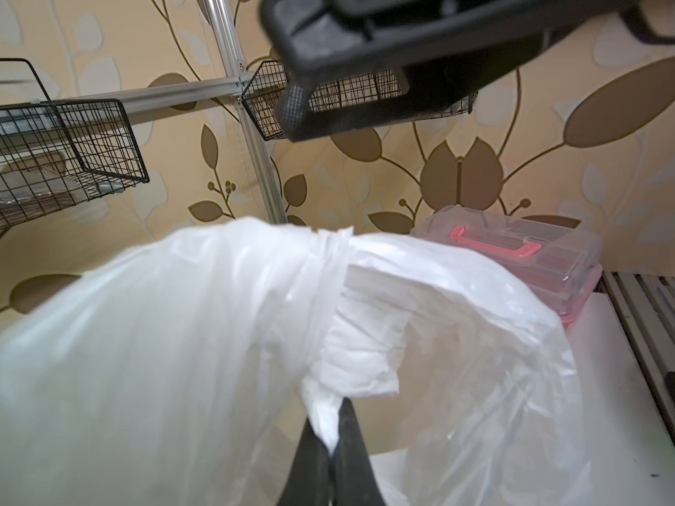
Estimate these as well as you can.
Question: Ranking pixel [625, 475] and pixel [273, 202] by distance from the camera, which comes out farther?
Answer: pixel [273, 202]

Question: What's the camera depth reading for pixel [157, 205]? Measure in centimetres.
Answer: about 52.0 cm

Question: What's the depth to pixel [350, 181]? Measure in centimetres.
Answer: about 67.2 cm

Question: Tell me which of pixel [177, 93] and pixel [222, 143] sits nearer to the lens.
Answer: pixel [177, 93]

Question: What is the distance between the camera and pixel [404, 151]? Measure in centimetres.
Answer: about 58.4 cm

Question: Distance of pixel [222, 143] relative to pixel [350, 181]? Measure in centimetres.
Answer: about 30.3 cm

